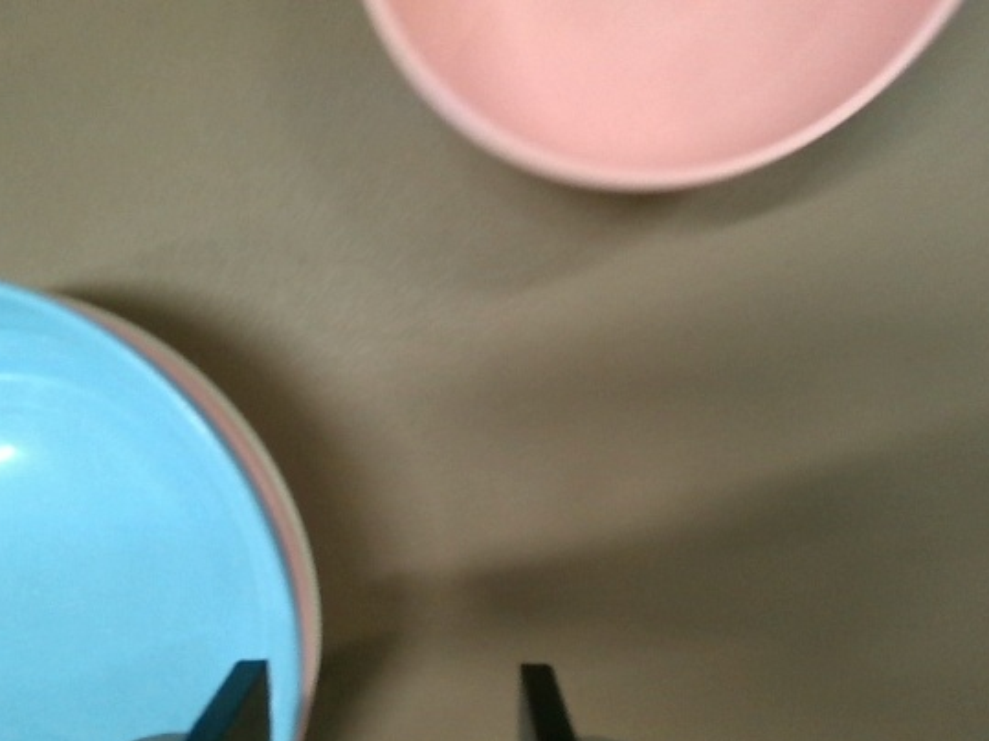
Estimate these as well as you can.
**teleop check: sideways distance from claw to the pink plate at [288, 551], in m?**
left by 0.032 metres

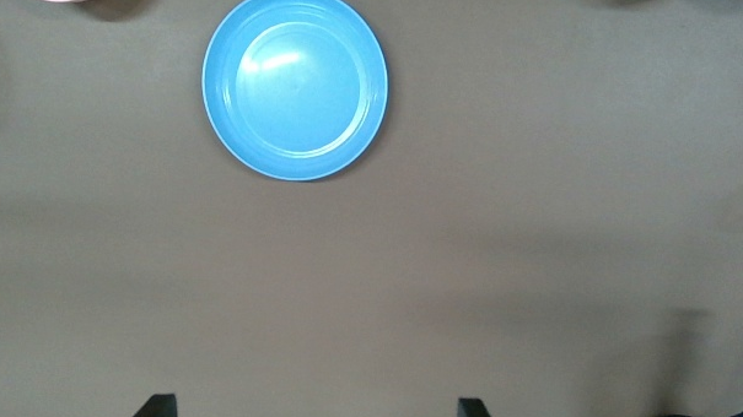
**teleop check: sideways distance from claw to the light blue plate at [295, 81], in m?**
left by 0.049 metres

